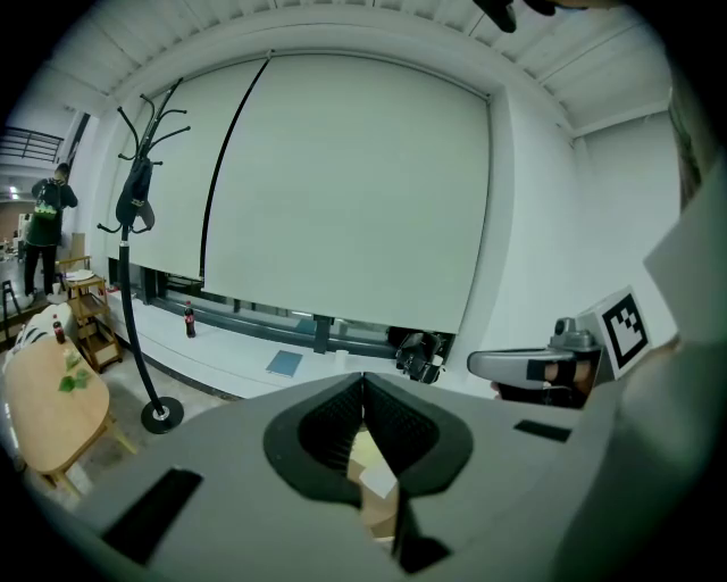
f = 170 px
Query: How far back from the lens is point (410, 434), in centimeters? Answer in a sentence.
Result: From where the picture was taken, point (410, 434) is about 6.4 centimeters away.
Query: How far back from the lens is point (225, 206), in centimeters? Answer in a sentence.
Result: From where the picture was taken, point (225, 206) is about 80.5 centimeters away.
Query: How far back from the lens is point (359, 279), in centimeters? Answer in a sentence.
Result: From where the picture was taken, point (359, 279) is about 95.2 centimeters away.
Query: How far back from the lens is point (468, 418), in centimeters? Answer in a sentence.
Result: From where the picture was taken, point (468, 418) is about 5.1 centimeters away.
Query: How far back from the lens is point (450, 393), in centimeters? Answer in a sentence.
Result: From where the picture was taken, point (450, 393) is about 7.3 centimeters away.
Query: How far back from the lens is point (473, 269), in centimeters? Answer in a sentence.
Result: From where the picture was taken, point (473, 269) is about 100.1 centimeters away.
